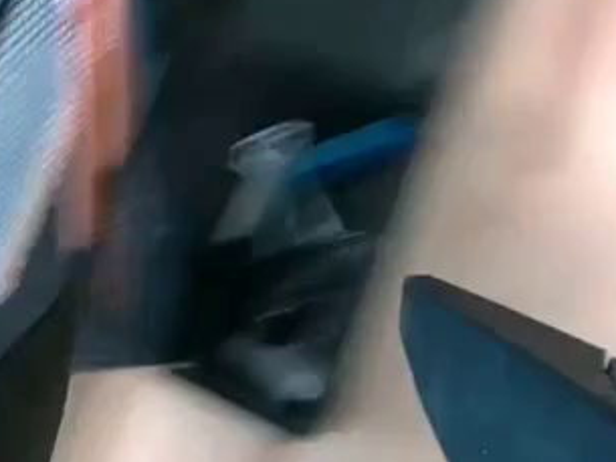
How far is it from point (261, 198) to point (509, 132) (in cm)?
8.5

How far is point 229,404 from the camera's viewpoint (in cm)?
23.2

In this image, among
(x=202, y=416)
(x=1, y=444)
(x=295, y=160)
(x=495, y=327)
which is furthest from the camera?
(x=202, y=416)

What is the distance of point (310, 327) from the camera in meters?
0.217

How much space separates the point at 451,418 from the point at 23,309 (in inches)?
2.43

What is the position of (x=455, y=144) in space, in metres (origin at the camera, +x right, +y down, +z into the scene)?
(0.048, -0.030, 0.231)

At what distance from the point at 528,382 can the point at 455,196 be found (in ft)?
0.495

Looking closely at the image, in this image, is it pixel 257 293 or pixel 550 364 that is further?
pixel 257 293

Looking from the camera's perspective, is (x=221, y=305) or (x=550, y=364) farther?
(x=221, y=305)

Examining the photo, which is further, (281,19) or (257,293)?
(281,19)

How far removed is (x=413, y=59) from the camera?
235mm

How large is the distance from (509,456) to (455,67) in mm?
173

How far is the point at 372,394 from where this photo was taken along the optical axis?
0.731ft

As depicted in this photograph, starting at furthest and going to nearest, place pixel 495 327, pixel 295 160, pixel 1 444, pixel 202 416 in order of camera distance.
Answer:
pixel 202 416
pixel 295 160
pixel 495 327
pixel 1 444

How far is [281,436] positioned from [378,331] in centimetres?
4.8

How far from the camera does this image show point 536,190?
0.730ft

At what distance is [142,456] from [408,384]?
0.099 meters

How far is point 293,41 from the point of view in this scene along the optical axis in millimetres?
244

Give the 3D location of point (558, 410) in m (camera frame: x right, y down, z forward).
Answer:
(0.026, 0.019, 0.077)

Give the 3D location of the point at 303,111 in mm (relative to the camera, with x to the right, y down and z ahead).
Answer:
(-2, -41, 227)

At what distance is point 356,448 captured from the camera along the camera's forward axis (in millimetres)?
221

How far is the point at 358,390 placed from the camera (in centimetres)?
22.4

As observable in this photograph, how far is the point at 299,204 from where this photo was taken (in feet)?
0.702
